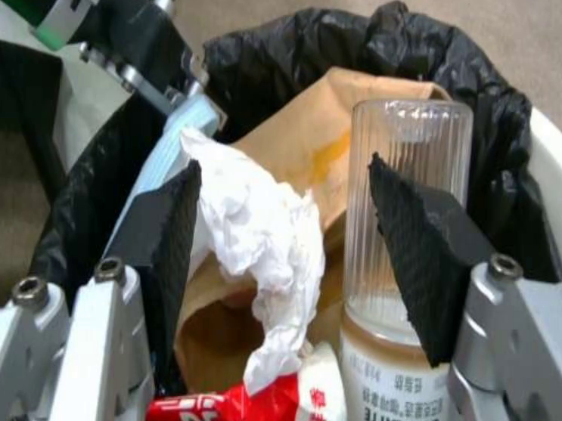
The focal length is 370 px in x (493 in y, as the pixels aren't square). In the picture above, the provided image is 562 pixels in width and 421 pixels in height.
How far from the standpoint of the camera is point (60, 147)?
46.1 cm

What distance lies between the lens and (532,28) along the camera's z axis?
3.524 feet

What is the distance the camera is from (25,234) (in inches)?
20.56

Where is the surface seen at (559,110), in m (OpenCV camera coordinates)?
(0.682, -0.185, 0.934)

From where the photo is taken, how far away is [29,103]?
1.313 ft

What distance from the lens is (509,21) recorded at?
3.492ft

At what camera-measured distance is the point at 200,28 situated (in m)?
0.781

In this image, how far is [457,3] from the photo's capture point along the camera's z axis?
1.046 m

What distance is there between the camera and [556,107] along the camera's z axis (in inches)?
36.94

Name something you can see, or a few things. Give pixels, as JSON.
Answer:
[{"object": "crumpled white tissue", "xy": [260, 227]}, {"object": "clear bottle", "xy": [406, 145]}, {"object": "brown paper bag", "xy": [309, 133]}, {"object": "red-and-white carton", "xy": [229, 407]}]
